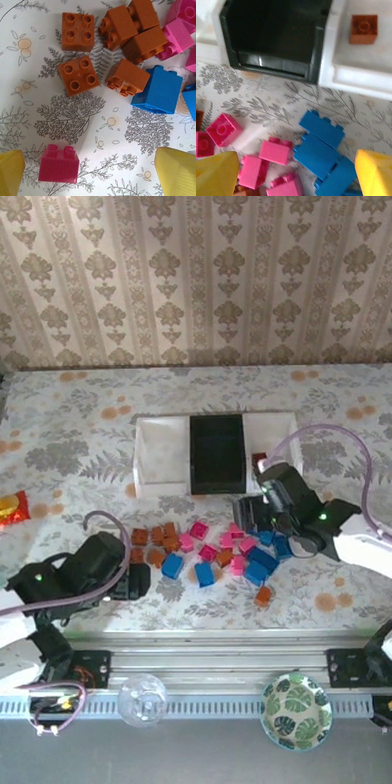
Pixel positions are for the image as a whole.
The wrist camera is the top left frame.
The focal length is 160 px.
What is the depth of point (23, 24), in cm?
16.3
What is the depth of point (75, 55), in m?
0.170
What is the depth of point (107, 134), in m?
0.170
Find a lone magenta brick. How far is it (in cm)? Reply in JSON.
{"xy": [58, 163], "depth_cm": 12.9}
